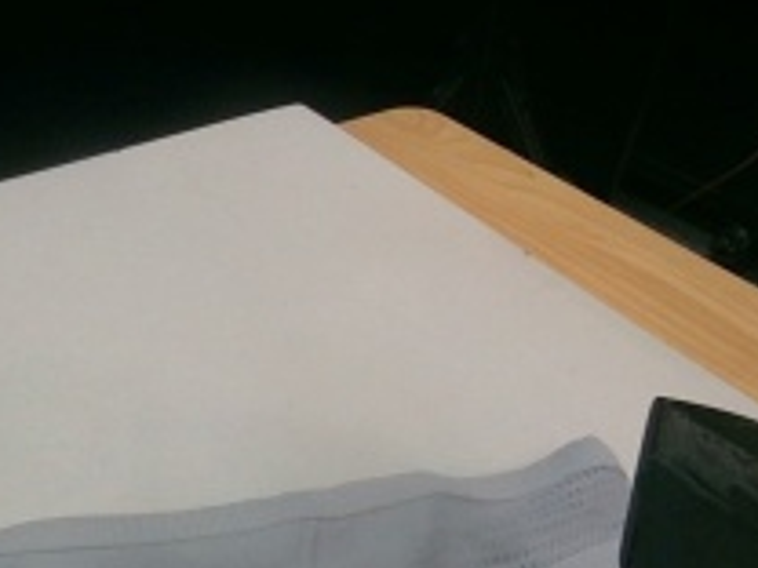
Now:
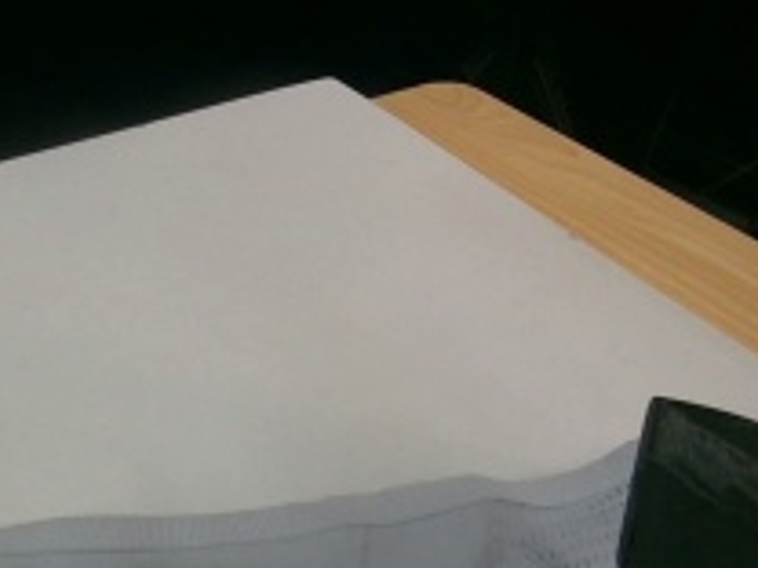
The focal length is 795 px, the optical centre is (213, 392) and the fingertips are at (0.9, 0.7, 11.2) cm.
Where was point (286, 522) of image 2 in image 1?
[244, 516]
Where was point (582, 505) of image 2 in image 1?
[524, 500]
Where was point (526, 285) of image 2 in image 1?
[481, 299]
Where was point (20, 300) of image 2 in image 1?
out of view
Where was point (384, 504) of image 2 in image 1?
[337, 498]
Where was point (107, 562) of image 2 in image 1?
[81, 558]
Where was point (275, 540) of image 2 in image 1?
[233, 533]
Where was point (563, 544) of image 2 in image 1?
[503, 535]
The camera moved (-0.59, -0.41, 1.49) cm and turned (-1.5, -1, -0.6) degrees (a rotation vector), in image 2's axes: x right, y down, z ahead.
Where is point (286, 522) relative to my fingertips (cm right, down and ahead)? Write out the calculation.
Match in image 1: (244, 516)
Lens distortion: small
Corrected for the turn = (244, 516) rotated by (1.5, 1, 0.6) degrees = (257, 495)
Disparity in x = 257 - 286 = -29 px
Pixels from centre = 257 - 213 = 44 px
Depth = (focal length * move right - pixels from centre * move ahead) / disparity = (795 * (-0.59) - 44 * 1.49) / (-29) = (-469.05 - 65.56) / (-29) = -534.61 / (-29) = 18.4 cm
Right of the camera = (x - centre x) * depth / focal length = (286 - 213) * 18.4 / 795 = 1.7 cm
Down from the camera = (y - centre y) * depth / focal length = (522 - 392) * 18.4 / 795 = 3.0 cm
Offset = (right, down, depth) - fingertips = (1.7, 3.0, 18.4) - (0.9, 0.7, 11.2) = (0.8, 2.3, 7.2) cm
Between the fingers? no
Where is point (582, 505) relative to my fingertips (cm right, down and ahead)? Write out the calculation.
Match in image 1: (524, 500)
Lens distortion: small
Corrected for the turn = (524, 500) rotated by (1.5, 1, 0.6) degrees = (538, 483)
Disparity in x = 538 - 582 = -44 px
Pixels from centre = 538 - 213 = 325 px
Depth = (focal length * move right - pixels from centre * move ahead) / disparity = (795 * (-0.59) - 325 * 1.49) / (-44) = (-469.05 - 484.25) / (-44) = -953.3 / (-44) = 21.7 cm
Right of the camera = (x - centre x) * depth / focal length = (582 - 213) * 21.7 / 795 = 10.1 cm
Down from the camera = (y - centre y) * depth / focal length = (505 - 392) * 21.7 / 795 = 3.1 cm
Offset = (right, down, depth) - fingertips = (10.1, 3.1, 21.7) - (0.9, 0.7, 11.2) = (9.2, 2.4, 10.5) cm
Between the fingers? no
